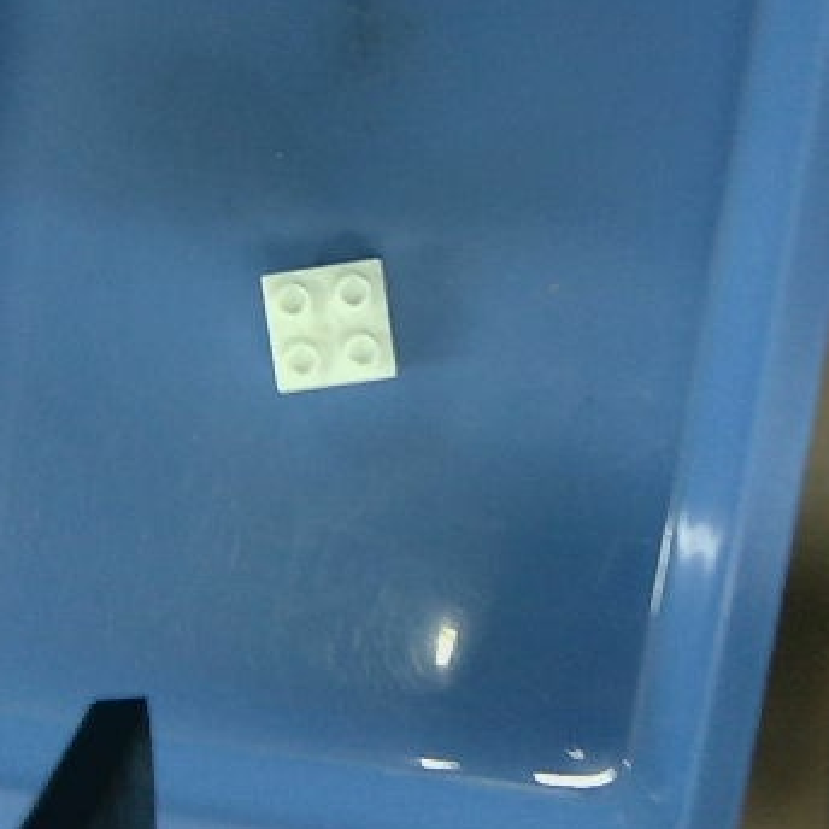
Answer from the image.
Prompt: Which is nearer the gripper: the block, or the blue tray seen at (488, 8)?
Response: The block

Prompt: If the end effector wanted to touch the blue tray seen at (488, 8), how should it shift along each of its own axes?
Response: Right 1.0 cm, up 12.6 cm, forward 17.5 cm

